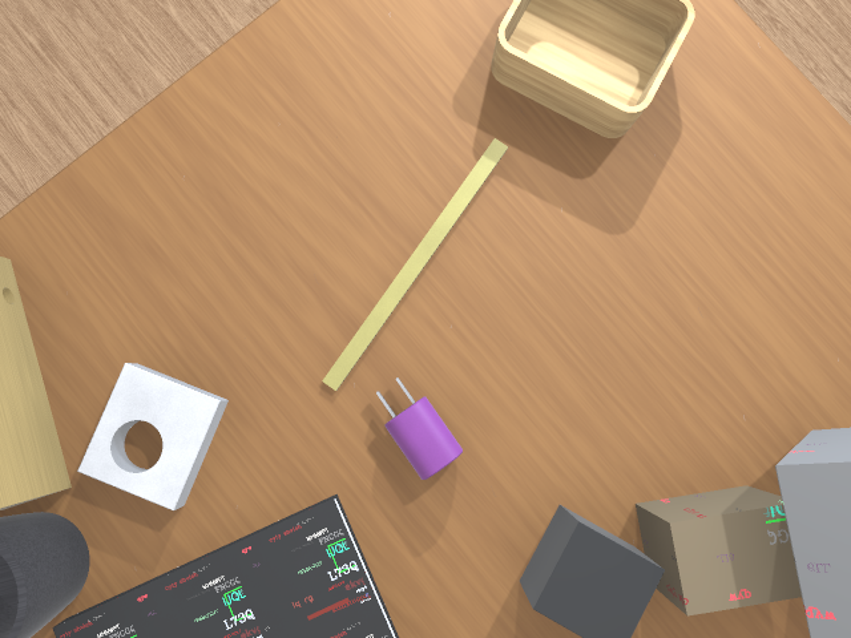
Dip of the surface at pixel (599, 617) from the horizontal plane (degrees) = 0
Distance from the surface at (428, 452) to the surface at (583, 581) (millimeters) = 95
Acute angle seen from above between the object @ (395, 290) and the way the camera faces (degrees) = 33
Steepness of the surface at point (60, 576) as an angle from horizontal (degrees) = 86
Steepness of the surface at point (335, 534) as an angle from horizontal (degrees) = 0
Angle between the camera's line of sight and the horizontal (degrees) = 84
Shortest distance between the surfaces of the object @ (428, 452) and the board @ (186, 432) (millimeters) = 82
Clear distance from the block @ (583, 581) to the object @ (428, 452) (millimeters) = 61
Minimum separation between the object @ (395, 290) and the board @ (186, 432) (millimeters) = 53
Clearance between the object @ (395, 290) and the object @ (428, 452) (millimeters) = 20
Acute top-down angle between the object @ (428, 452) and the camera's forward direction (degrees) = 37
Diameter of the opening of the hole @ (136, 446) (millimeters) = 27
